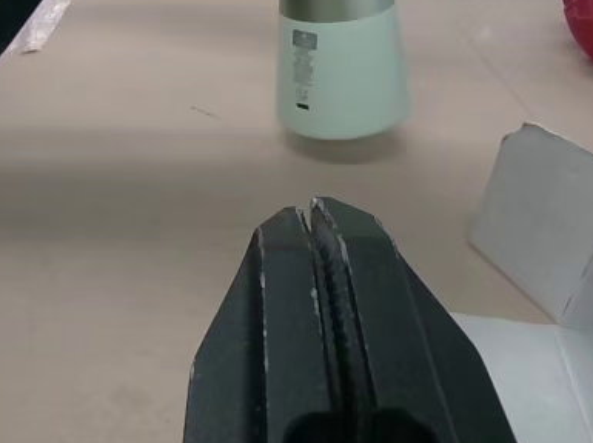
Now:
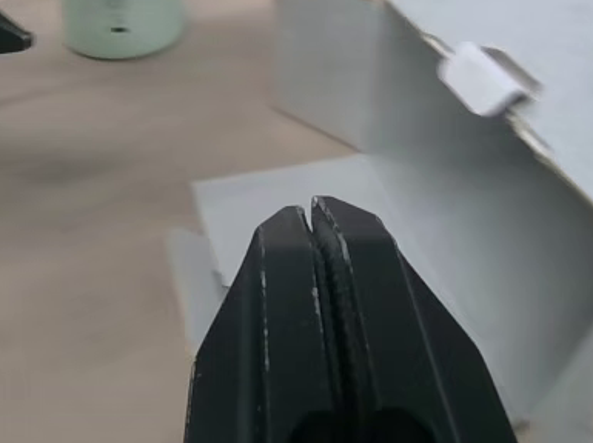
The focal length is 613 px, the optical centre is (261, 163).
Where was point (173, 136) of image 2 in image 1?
hidden
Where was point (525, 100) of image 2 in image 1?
out of view
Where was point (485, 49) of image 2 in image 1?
out of view
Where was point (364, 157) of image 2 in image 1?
[560, 332]
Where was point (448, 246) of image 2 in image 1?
out of view
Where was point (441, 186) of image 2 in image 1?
out of view
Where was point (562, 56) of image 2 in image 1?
out of view
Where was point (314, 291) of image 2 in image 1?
on the gripper
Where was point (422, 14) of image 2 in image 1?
out of view
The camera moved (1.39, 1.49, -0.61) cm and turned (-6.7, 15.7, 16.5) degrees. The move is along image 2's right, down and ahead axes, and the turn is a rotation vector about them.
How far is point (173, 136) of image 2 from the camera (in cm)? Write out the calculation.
In image 1: hidden, so can't triangulate
Estimated depth: about 31.6 cm
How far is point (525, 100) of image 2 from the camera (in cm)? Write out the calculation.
In image 1: out of view, so can't triangulate
Estimated depth: about 19.4 cm
